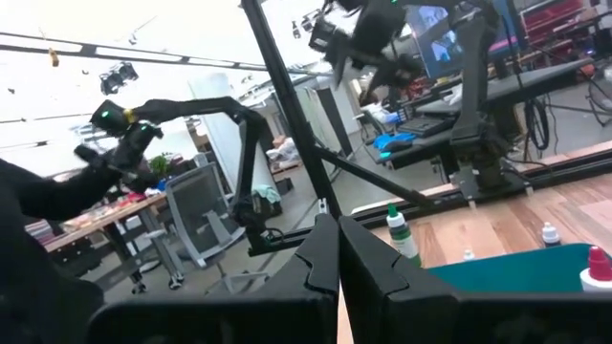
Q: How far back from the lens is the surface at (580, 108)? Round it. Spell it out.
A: eleven feet
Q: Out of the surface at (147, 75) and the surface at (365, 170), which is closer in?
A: the surface at (365, 170)
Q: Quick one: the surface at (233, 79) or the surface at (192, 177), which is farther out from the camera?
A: the surface at (233, 79)
